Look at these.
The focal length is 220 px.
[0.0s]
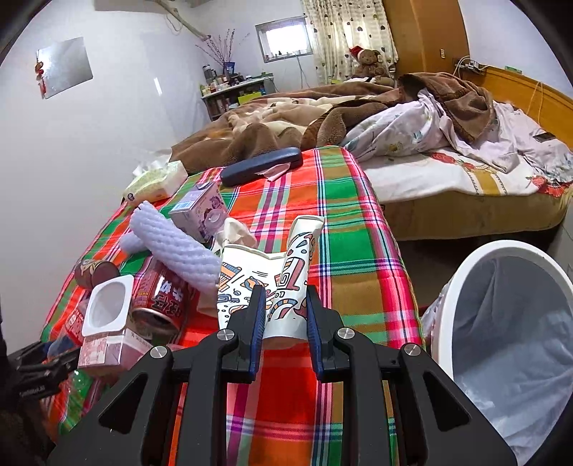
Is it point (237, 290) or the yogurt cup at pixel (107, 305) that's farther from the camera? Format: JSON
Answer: {"result": "yogurt cup at pixel (107, 305)"}
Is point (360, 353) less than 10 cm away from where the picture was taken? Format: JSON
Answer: {"result": true}
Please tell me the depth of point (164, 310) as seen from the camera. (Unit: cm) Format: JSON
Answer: {"result_cm": 15.6}
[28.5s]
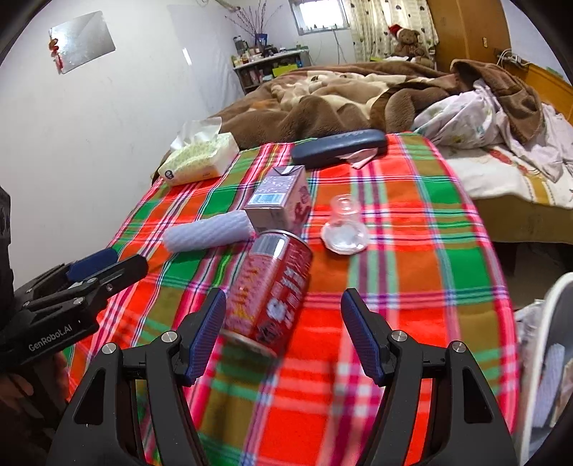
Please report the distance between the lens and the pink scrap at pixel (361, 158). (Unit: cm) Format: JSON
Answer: {"result_cm": 27.6}
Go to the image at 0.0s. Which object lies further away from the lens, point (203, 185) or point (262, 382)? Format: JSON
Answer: {"result": "point (203, 185)"}
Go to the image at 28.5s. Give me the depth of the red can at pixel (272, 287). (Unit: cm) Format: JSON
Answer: {"result_cm": 13.9}
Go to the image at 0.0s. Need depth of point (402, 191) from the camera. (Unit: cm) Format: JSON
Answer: {"result_cm": 46.1}
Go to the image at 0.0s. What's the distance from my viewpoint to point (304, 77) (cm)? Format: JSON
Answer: {"result_cm": 199.4}
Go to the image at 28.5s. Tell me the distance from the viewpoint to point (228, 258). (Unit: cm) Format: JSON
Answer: {"result_cm": 22.7}
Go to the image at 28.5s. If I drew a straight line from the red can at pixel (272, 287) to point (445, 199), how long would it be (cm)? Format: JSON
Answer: {"result_cm": 21.4}
